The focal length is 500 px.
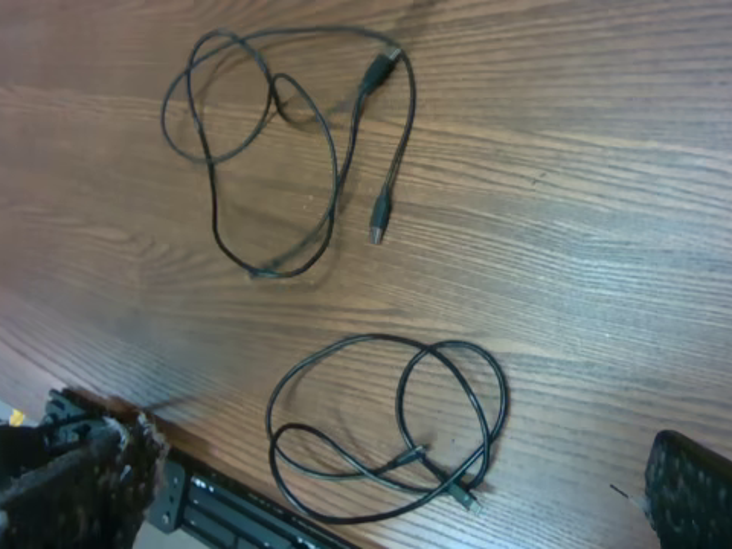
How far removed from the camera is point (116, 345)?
60.3cm

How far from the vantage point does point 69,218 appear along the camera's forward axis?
672 mm

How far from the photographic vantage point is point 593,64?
1.176 feet

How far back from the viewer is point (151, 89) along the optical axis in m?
0.613

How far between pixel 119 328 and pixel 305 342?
0.875 feet

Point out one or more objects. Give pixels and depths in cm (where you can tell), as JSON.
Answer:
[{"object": "brown wood-grain table", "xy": [658, 182], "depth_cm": 33.0}, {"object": "thin black cables", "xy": [380, 226]}]

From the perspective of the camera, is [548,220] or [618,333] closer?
[618,333]

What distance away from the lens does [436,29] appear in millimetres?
429

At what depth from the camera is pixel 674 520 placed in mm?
82

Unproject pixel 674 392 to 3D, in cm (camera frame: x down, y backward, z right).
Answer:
(7.9, -31.4, 20.7)

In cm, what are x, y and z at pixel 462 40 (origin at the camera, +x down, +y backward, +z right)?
(-20.0, -41.5, 8.3)

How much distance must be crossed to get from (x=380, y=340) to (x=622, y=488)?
21.4 cm

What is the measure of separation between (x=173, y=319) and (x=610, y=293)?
0.443m

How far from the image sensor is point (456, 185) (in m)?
0.406

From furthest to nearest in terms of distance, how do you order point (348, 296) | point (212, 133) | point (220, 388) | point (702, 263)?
point (212, 133) → point (220, 388) → point (348, 296) → point (702, 263)

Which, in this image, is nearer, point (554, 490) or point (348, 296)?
point (554, 490)

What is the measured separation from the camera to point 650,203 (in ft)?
1.087

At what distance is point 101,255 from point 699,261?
63.1 cm
